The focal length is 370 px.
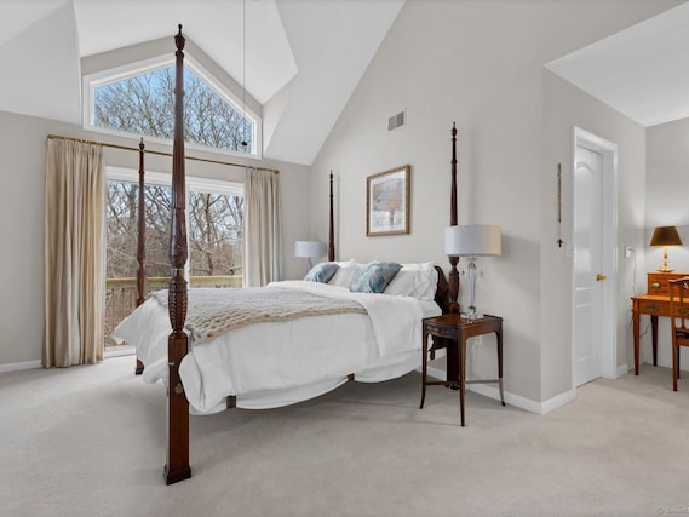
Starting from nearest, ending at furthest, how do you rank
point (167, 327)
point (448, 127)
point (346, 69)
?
point (167, 327), point (448, 127), point (346, 69)

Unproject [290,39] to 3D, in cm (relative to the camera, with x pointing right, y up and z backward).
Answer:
(-59, 240, -411)

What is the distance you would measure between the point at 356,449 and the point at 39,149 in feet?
13.8

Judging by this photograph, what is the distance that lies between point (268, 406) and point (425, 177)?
251 cm

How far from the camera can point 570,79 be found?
2.83 meters

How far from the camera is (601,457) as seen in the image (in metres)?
2.02

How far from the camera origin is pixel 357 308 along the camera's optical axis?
2676 millimetres

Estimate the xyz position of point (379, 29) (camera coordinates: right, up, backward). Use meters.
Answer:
(0.40, 2.56, -4.16)

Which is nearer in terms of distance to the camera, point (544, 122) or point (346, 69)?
point (544, 122)

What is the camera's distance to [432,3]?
357 cm

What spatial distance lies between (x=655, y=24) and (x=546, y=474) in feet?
8.65

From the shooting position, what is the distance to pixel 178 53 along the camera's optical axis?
80.7 inches

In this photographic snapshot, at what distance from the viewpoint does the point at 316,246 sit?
502 centimetres

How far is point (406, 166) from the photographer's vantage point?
150 inches

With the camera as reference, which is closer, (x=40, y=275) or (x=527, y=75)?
(x=527, y=75)

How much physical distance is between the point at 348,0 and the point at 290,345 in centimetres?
359

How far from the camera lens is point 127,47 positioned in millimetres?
4395

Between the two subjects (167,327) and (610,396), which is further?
(610,396)

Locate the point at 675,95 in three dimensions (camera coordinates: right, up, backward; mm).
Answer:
(2761, 1363, -2997)

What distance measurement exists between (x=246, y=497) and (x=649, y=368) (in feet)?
13.0

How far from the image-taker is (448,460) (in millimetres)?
2022

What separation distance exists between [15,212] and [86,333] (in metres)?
1.37

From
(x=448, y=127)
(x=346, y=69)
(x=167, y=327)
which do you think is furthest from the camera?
(x=346, y=69)
